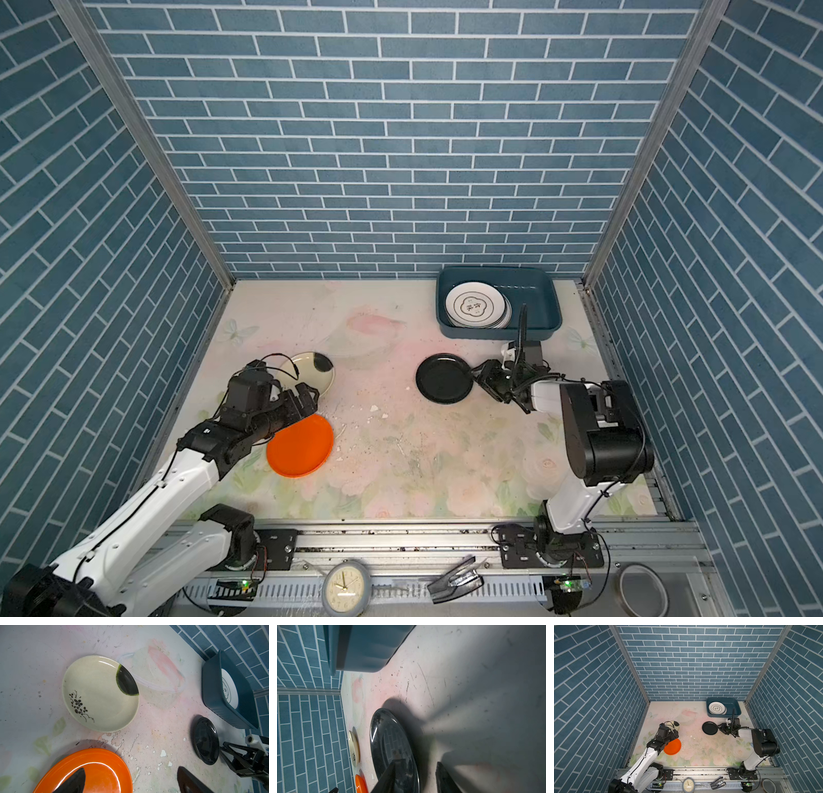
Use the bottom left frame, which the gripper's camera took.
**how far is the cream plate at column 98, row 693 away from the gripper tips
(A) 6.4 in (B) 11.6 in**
A

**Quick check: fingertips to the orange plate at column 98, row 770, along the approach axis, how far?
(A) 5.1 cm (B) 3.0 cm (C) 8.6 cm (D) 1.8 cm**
A

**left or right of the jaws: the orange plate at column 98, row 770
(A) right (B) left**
B

